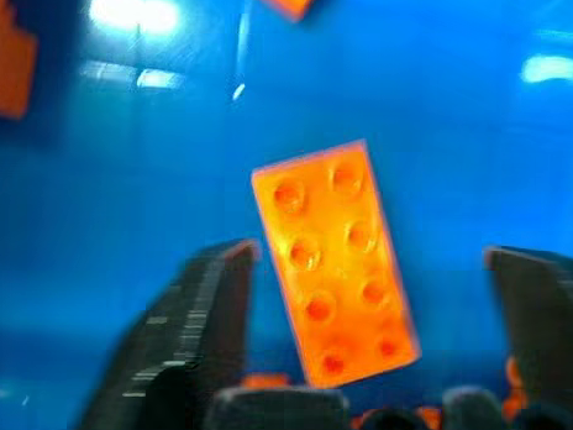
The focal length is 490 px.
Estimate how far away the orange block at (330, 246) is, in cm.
13.0
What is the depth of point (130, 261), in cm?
13.8
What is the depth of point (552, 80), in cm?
14.9
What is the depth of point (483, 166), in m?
0.15
